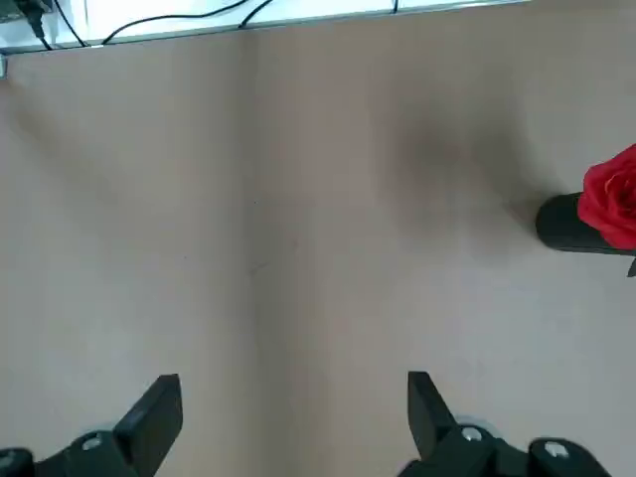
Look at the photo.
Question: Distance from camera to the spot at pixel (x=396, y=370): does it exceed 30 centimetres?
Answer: Yes.

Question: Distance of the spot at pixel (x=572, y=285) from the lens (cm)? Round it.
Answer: 65 centimetres.

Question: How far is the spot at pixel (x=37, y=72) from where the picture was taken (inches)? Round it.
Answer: 27 inches.

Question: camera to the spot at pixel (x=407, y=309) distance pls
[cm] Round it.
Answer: 66 centimetres.

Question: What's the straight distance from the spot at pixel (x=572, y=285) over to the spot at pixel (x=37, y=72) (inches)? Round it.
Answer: 40 inches.

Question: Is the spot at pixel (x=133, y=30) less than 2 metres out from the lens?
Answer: Yes.

